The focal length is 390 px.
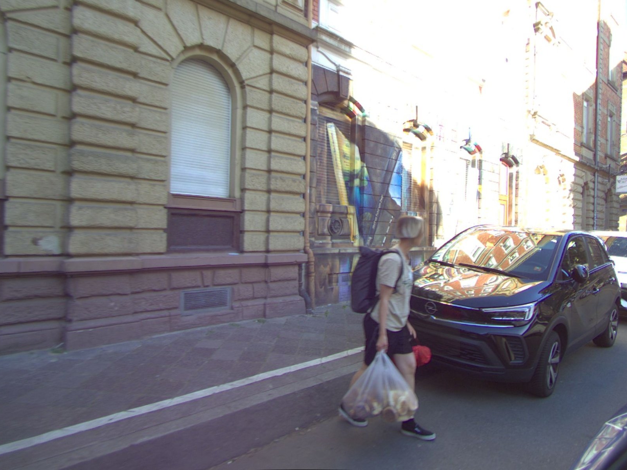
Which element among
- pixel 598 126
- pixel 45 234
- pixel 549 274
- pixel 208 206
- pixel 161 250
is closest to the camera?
pixel 549 274

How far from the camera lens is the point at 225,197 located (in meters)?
5.79

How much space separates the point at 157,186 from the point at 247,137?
1.58 metres

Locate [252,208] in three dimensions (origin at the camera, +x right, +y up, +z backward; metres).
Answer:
(-0.94, 0.39, -5.96)

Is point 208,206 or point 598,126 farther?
point 598,126

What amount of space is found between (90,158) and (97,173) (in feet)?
0.63

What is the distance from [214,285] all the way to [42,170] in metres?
2.50

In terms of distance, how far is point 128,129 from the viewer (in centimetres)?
465

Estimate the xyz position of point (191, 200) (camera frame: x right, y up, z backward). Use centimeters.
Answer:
(-172, 46, -543)

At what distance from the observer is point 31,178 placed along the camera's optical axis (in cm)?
423

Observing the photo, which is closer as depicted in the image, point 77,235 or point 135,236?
point 77,235

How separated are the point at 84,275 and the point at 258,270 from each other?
240 cm

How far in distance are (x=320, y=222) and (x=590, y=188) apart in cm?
1746

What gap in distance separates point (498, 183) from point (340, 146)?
21.5 feet

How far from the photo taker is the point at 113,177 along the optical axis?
15.0 feet

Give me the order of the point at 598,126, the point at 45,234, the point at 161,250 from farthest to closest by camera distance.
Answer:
the point at 598,126 → the point at 161,250 → the point at 45,234

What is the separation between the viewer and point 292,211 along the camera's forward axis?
6417 mm

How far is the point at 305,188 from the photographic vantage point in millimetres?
6741

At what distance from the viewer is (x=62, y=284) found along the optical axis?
4403 mm

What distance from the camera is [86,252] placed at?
14.4 ft

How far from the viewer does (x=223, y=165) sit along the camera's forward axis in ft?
19.7

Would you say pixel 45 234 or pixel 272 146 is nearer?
pixel 45 234

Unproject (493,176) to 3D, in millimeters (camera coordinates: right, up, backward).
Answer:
(5391, 1699, -11770)
